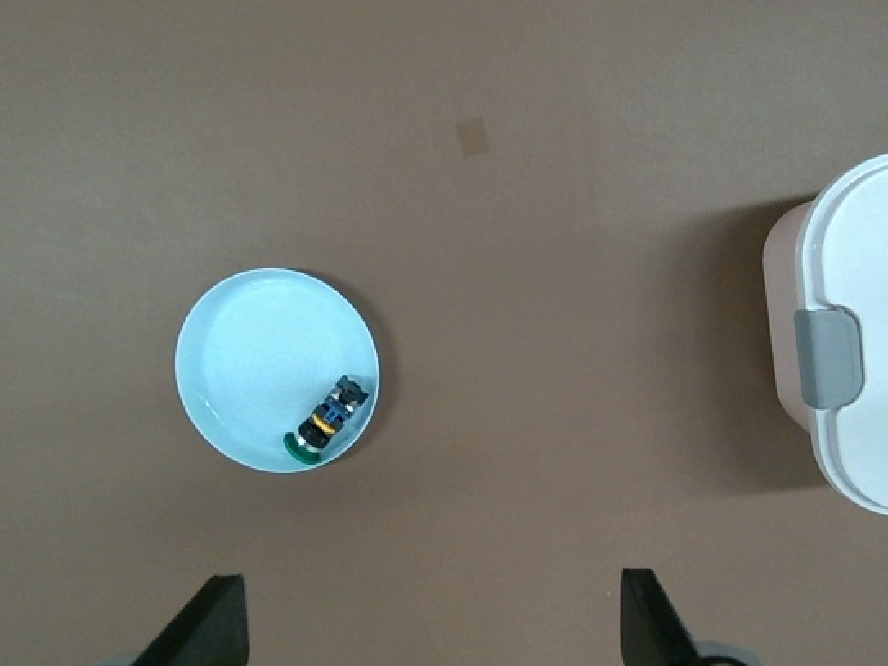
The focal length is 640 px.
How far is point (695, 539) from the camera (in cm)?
58.1
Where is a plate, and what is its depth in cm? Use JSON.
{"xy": [267, 342], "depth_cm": 57.4}
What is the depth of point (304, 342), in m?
0.572
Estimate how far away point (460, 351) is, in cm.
56.7
